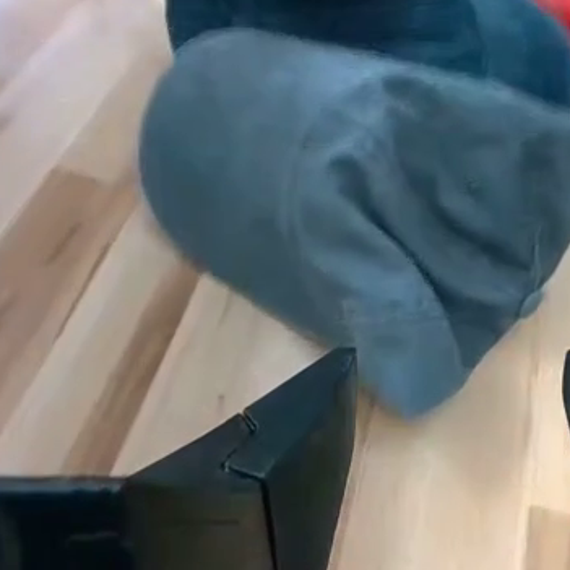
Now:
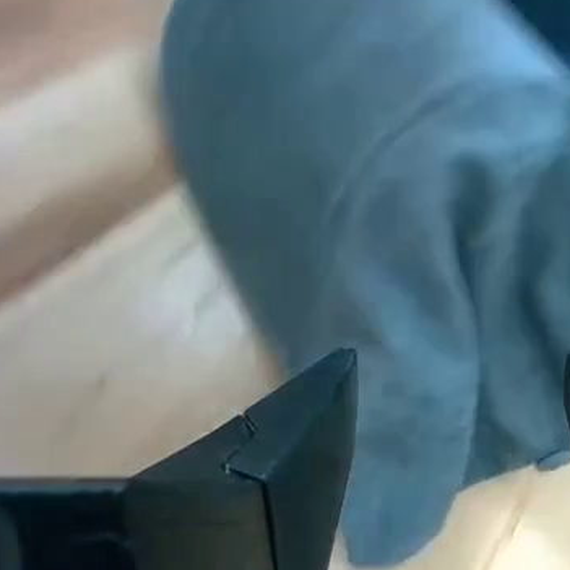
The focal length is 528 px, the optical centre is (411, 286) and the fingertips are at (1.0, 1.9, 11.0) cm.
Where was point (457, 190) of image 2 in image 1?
[342, 178]
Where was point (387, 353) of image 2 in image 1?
[355, 293]
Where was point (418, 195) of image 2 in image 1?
[323, 194]
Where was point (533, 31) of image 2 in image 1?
[348, 50]
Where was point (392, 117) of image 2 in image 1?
[287, 160]
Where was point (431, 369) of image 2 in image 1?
[385, 286]
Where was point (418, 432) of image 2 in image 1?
[398, 325]
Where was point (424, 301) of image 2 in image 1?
[359, 250]
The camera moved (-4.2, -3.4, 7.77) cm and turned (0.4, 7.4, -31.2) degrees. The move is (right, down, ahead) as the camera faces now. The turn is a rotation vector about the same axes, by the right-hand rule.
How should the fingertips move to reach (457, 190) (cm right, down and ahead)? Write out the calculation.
Match in image 1: (342, 178)
Lens distortion: small
Without the rotation = (342, 178) rotated by (-0.4, -7.4, 31.2) degrees = (342, 141)
Shift in x = 342 − 457 = -115 px
Pixels from centre = 342 − 411 = -69 px
Depth = (focal length × move right − pixels from centre × move ahead) / shift = (528 × (-4.2) − (-69) × 7.77) / (-115) = (-2217.6 − (-536.13)) / (-115) = -1681.47 / (-115) = 14.6 cm
Right of the camera = (x − centre x) × depth / focal length = (457 − 411) × 14.6 / 528 = 1.3 cm
Down from the camera = (y − centre y) × depth / focal length = (190 − 286) × 14.6 / 528 = -2.7 cm
Offset = (right, down, depth) − fingertips = (1.3, -2.7, 14.6) − (1.0, 1.9, 11.0) = (0.3, -4.6, 3.6) cm
Is that point where the fingertips would close? no
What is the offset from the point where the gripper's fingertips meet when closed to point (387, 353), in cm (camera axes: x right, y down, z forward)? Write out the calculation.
Match in image 1: (355, 293)
Lens distortion: small
Without the rotation = (355, 293) rotated by (-0.4, -7.4, 31.2) degrees = (292, 248)
Shift in y = 248 − 353 = -105 px
Pixels from centre = 248 − 286 = -38 px
Depth = (focal length × move down − pixels from centre × move ahead) / shift = (528 × (-3.4) − (-38) × 7.77) / (-105) = (-1795.2 − (-295.26)) / (-105) = -1499.94 / (-105) = 14.3 cm
Right of the camera = (x − centre x) × depth / focal length = (387 − 411) × 14.3 / 528 = -0.7 cm
Down from the camera = (y − centre y) × depth / focal length = (353 − 286) × 14.3 / 528 = 1.8 cm
Offset = (right, down, depth) − fingertips = (-0.7, 1.8, 14.3) − (1.0, 1.9, 11.0) = (-1.7, -0.1, 3.3) cm
Is that point where the fingertips would close? no
